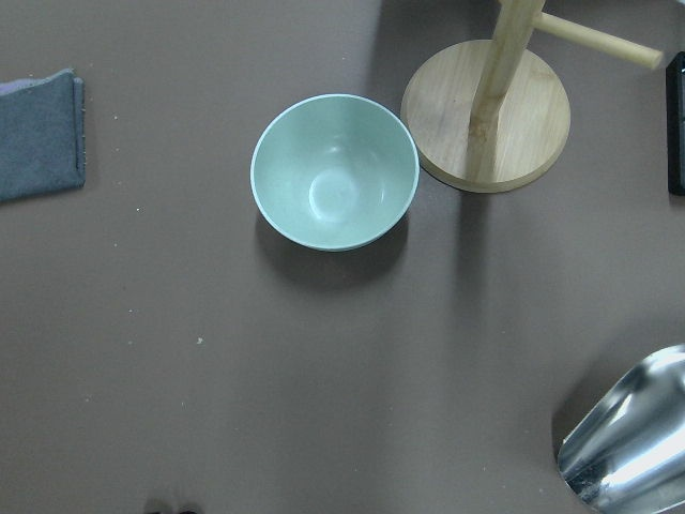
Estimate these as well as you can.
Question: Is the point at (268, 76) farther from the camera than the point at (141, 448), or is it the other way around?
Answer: I think the point at (268, 76).

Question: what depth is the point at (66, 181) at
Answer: That's 18.0 inches.

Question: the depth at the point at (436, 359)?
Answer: Around 15.8 inches.

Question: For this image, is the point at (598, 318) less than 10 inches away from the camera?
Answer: No.

